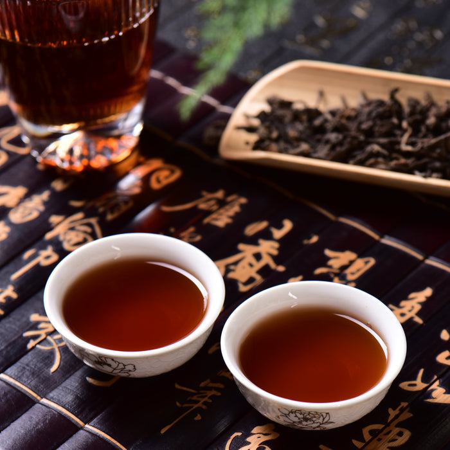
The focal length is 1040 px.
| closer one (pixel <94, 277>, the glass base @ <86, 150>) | pixel <94, 277> |
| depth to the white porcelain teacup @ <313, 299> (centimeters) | 39.1 |
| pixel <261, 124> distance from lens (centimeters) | 49.5 |
